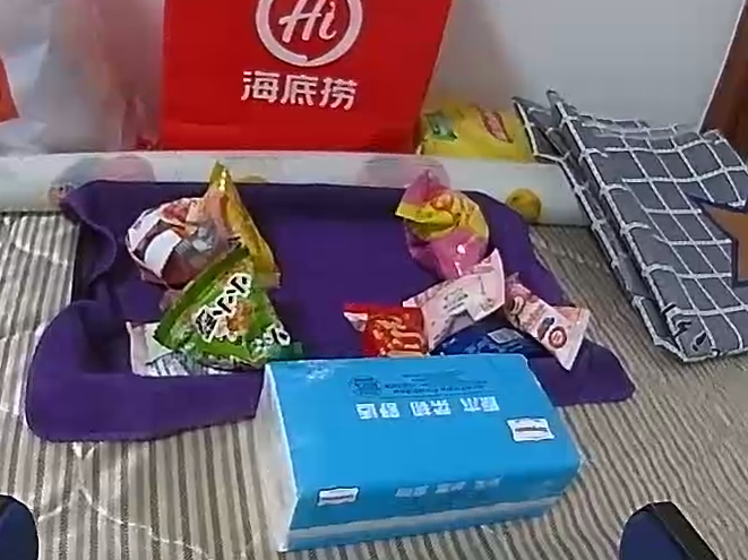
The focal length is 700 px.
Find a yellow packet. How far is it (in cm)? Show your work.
Pixel: (224, 186)
Edge pixels: (213, 171), (272, 285)
Apparent span = sqrt((272 - 213)^2 + (285 - 171)^2) = 128 px
Actual span: about 9.1 cm
Depth = focal length * actual span / apparent span = 700 * 9.1 / 128 = 49.8 cm
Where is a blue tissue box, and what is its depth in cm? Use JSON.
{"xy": [369, 446], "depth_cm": 32.7}
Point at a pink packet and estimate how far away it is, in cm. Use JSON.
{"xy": [557, 328], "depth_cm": 43.0}
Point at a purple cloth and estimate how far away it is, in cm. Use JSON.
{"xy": [337, 242], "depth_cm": 54.6}
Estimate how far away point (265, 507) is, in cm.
35.7
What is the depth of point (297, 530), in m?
0.322
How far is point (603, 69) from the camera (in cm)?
73.9
